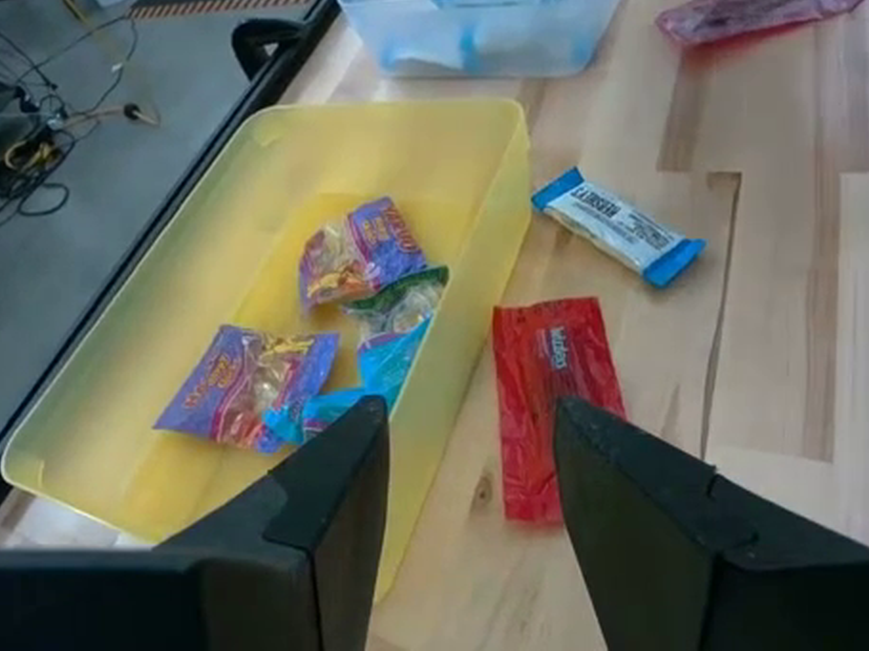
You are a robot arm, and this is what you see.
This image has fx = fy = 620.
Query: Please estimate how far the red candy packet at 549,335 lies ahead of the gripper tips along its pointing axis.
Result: About 0.176 m.
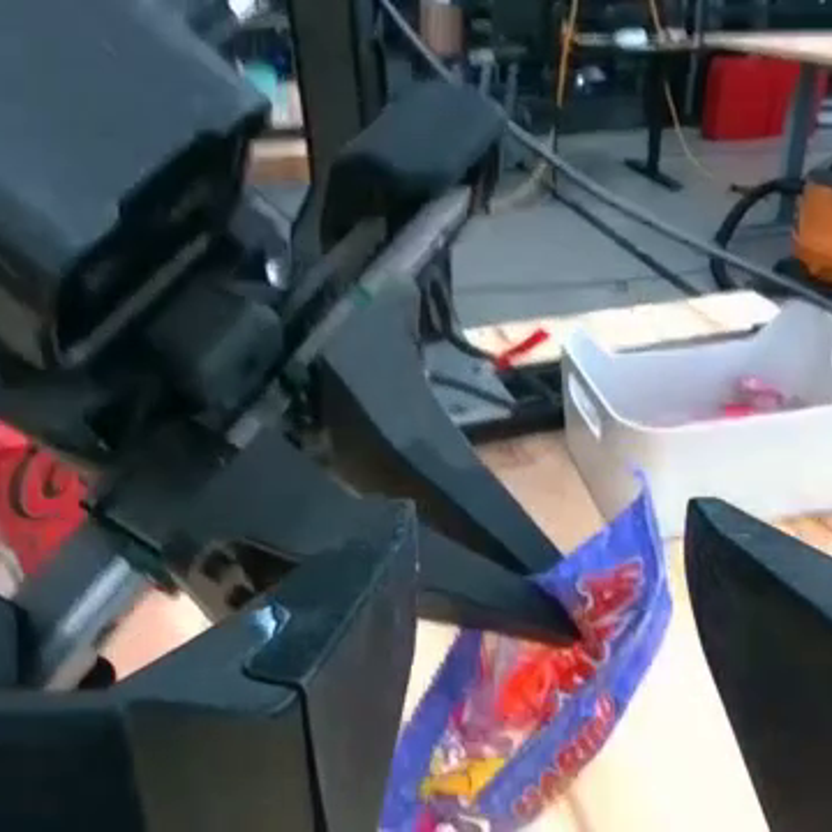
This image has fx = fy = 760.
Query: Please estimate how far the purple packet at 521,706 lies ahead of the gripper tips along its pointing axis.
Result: About 0.024 m.
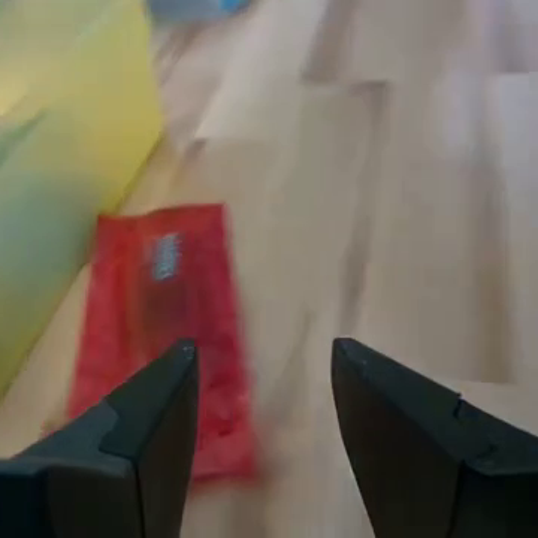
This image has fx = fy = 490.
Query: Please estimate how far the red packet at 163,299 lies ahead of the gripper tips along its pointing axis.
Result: About 0.054 m.
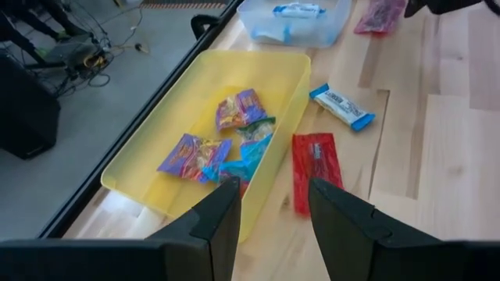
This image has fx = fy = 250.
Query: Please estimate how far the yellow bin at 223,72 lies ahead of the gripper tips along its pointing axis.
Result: About 0.342 m.
